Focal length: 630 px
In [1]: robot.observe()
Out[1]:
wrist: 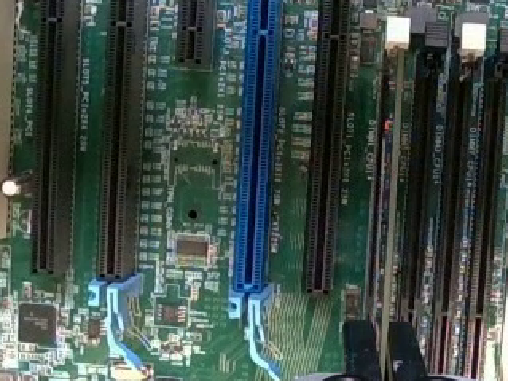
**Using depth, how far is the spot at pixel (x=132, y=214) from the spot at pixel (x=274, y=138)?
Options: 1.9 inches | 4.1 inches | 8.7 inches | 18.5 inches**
1.9 inches

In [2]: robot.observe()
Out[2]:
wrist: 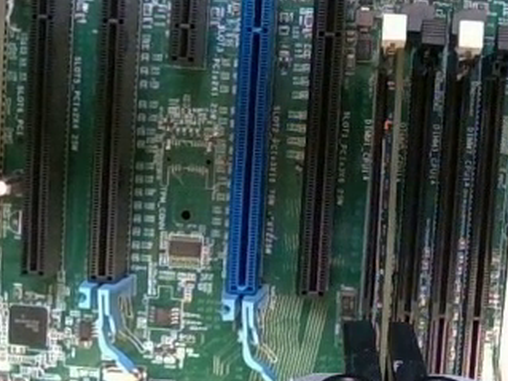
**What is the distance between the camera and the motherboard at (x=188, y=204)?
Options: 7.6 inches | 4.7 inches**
7.6 inches

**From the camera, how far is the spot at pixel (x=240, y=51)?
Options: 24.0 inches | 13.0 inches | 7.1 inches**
7.1 inches

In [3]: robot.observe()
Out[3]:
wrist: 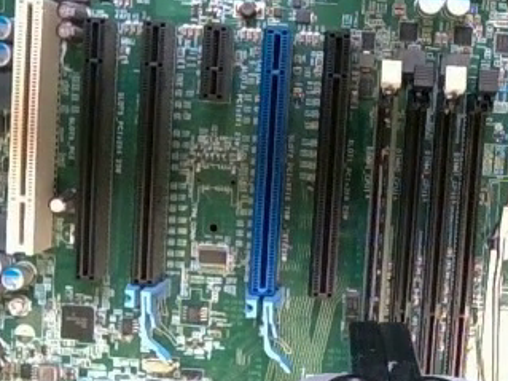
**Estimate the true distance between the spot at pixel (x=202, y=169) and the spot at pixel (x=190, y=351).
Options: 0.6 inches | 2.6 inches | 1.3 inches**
2.6 inches

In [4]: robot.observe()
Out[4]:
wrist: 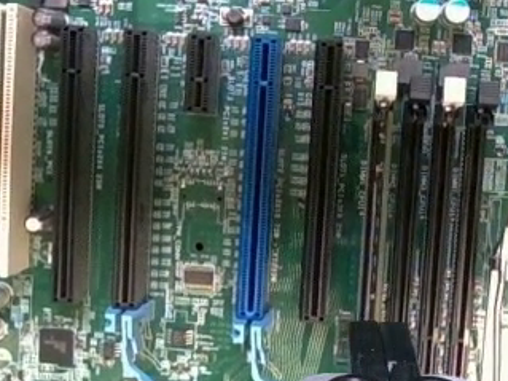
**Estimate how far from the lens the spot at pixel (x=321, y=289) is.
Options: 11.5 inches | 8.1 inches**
8.1 inches

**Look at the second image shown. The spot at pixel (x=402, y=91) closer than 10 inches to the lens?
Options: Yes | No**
Yes

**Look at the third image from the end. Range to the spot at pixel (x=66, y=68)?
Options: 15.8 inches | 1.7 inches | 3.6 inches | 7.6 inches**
7.6 inches

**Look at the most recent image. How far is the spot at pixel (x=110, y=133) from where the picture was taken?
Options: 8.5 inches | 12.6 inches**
8.5 inches

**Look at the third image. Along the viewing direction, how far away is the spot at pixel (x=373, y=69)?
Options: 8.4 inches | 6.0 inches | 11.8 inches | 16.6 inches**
8.4 inches

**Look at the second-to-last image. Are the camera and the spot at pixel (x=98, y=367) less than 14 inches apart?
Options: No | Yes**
Yes

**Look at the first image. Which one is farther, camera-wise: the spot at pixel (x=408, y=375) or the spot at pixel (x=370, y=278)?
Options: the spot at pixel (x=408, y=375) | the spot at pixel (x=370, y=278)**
the spot at pixel (x=370, y=278)

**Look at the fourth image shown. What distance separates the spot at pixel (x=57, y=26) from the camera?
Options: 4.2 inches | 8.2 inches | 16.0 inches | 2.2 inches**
8.2 inches

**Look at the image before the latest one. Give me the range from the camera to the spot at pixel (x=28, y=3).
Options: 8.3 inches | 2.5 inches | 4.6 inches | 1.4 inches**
8.3 inches

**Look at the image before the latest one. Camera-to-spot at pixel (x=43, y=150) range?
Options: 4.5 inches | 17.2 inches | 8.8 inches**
8.8 inches

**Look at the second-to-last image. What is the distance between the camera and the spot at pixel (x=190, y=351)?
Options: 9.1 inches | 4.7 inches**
9.1 inches

